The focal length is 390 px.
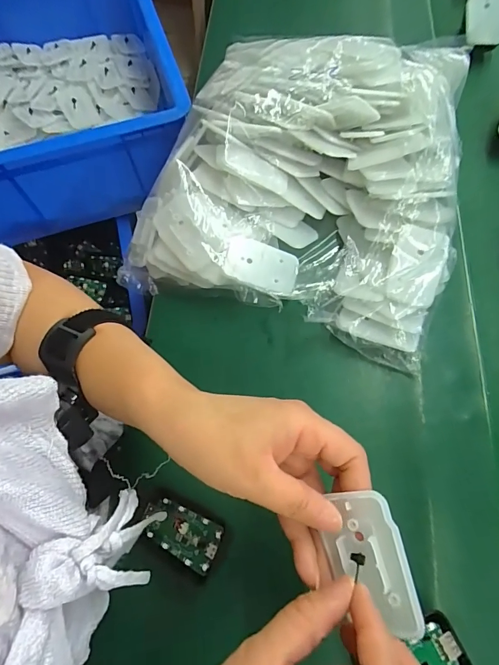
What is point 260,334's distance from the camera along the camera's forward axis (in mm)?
357

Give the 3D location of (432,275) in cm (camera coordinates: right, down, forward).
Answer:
(15.0, -4.7, 32.0)

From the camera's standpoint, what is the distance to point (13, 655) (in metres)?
0.161

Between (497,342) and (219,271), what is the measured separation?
24.9 centimetres

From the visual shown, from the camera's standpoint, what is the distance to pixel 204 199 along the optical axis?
1.196 feet

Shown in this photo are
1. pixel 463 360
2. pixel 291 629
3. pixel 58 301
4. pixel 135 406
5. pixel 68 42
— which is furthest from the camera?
pixel 68 42

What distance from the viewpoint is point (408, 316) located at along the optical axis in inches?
12.66

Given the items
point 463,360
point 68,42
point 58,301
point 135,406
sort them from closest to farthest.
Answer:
point 135,406 → point 58,301 → point 463,360 → point 68,42

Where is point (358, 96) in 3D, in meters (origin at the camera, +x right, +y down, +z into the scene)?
(0.099, -0.215, 0.356)

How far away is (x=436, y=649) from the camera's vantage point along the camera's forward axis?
0.245 m

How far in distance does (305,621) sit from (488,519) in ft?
0.579

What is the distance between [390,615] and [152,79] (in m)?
0.688

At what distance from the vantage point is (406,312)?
1.056ft

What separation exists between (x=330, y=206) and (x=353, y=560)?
0.303 m

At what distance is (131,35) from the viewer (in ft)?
1.998

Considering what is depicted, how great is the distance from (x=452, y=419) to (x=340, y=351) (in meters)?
0.104

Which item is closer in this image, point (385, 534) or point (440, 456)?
point (385, 534)

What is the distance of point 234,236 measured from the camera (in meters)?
0.357

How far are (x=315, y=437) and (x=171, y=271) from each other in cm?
22.5

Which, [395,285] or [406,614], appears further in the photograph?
[395,285]

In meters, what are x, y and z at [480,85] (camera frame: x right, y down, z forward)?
(0.272, -0.290, 0.459)

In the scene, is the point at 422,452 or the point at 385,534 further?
the point at 422,452

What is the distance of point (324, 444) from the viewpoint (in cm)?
20.8
